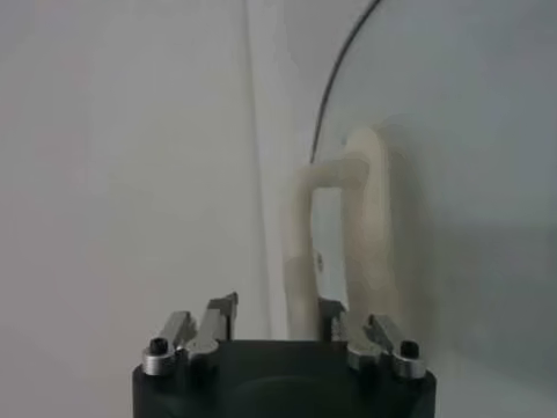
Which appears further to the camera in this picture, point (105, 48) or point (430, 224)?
point (105, 48)

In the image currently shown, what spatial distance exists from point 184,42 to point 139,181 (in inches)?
7.59

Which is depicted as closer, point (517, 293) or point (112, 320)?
point (517, 293)

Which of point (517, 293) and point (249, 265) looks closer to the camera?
point (517, 293)

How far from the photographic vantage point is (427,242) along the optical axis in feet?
0.828

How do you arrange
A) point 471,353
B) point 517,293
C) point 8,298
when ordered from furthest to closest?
point 8,298 > point 471,353 > point 517,293

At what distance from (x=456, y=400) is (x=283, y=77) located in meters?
0.347

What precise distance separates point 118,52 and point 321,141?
0.308m

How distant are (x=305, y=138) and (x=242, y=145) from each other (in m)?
0.160

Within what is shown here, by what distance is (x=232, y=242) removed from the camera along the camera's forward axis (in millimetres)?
531

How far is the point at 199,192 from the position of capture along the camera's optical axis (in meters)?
0.516

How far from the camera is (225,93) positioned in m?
0.519

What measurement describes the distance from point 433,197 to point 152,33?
0.431 m

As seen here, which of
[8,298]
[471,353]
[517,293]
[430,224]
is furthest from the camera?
[8,298]

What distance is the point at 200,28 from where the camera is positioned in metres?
0.505

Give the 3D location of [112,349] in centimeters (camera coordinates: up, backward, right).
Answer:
(-18.8, -49.5, -22.3)

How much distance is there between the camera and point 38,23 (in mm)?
451

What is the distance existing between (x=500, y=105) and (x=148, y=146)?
0.421 m

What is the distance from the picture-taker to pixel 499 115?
17.3cm

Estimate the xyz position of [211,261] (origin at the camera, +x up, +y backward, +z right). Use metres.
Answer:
(-0.072, -0.524, -0.094)

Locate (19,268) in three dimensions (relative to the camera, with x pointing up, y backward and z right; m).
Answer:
(-0.074, -0.457, -0.326)

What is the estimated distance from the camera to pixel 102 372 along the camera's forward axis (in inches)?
19.42

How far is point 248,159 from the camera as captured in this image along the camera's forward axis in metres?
0.531
